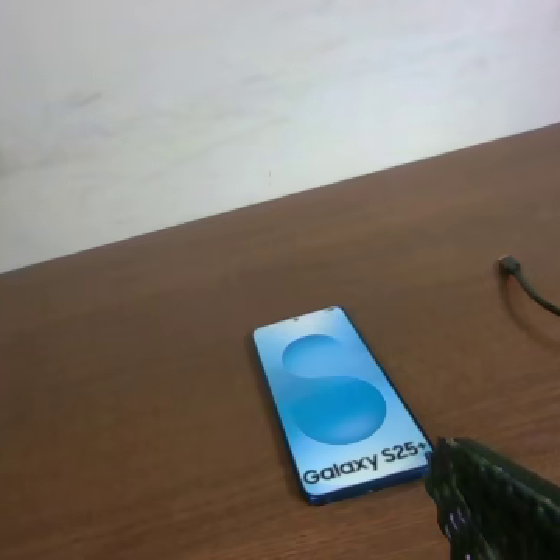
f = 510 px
How far must the arm move sideways so the gripper is aligned with the phone?
right 87 mm
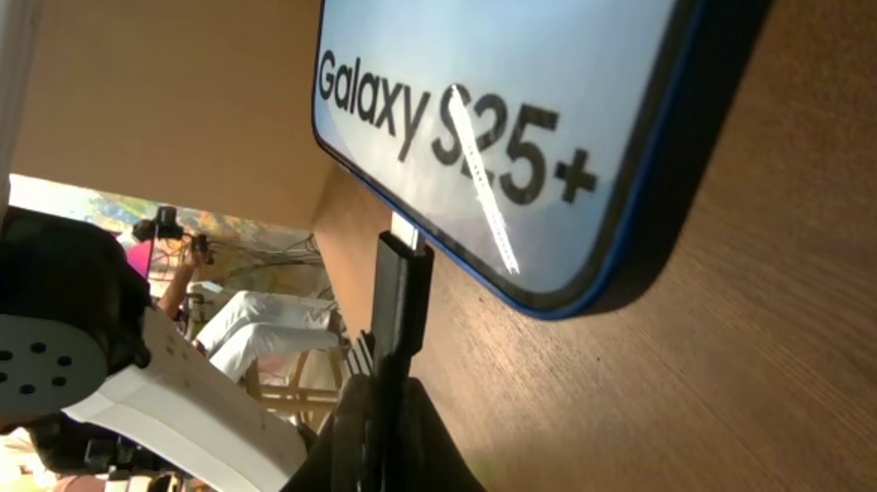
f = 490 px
How far must the arm move sideways so the gripper is aligned with the phone?
right 13 mm
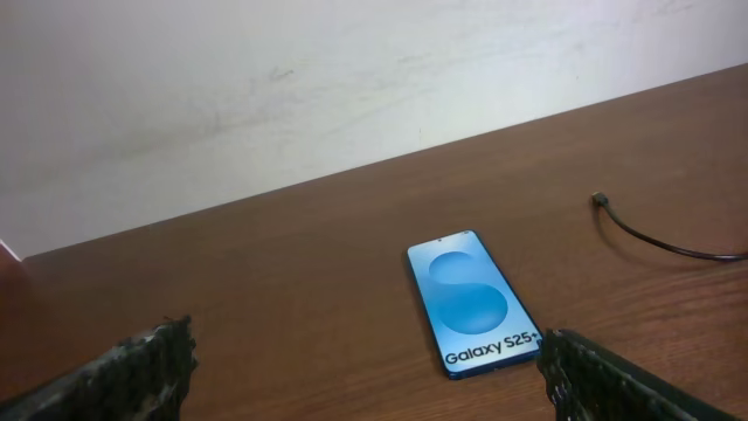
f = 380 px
How far must the arm move sideways so the gripper is aligned with the phone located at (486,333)?
right 87 mm
